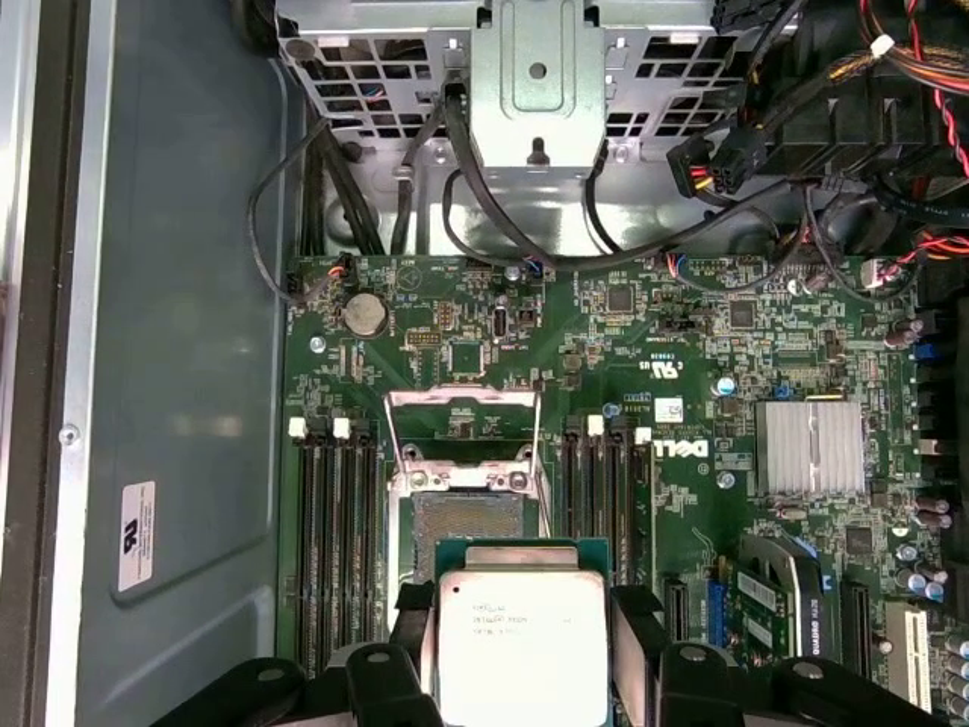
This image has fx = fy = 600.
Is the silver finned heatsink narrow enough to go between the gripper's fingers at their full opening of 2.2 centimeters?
No
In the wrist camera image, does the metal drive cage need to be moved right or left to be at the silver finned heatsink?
Right
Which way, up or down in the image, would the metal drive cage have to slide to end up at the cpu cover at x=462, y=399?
Down
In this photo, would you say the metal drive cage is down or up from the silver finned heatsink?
Up
